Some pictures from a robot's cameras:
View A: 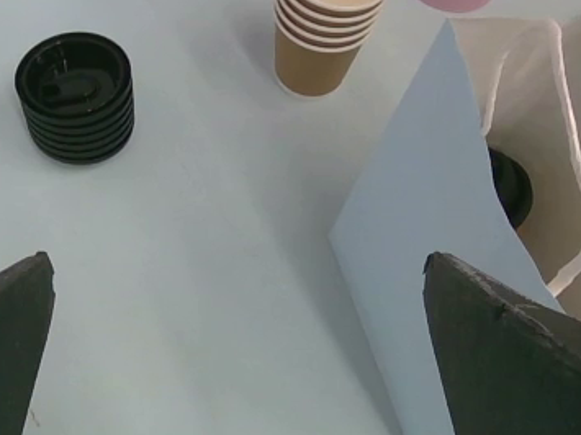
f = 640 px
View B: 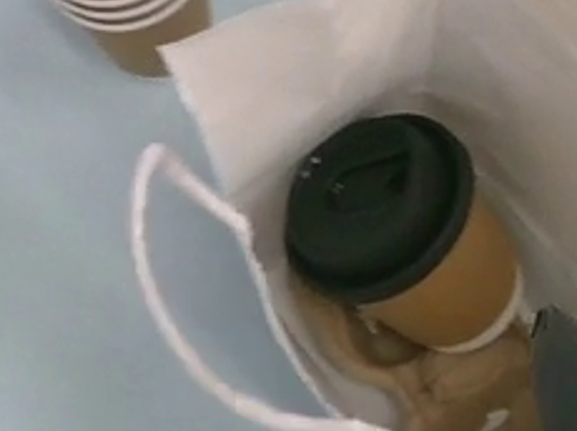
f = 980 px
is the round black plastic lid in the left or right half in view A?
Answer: Left
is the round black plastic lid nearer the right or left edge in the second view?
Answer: Right
